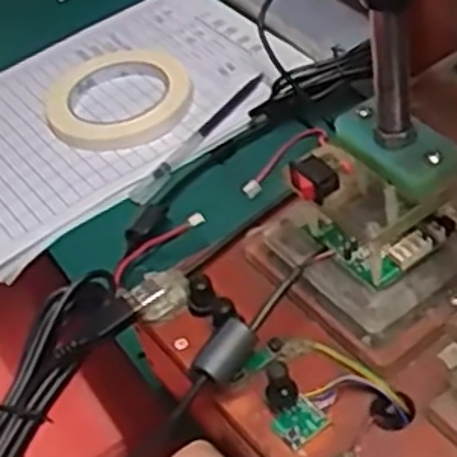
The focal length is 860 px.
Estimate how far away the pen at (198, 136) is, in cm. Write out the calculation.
Edges: (133, 202), (263, 74)
True size across the view ≈ 14.1 cm
Size in the image = √((263 - 133)² + (202 - 74)²) = 182 px
Distance from the camera = focal length · true size / size in the image = 860 · 14.1 / 182 = 66.6 cm
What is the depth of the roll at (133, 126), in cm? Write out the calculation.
Edges: (45, 116), (192, 83)
True size across the view ≈ 12.1 cm
Size in the image = √((192 - 45)² + (116 - 83)²) = 151 px
Distance from the camera = focal length · true size / size in the image = 860 · 12.1 / 151 = 68.9 cm
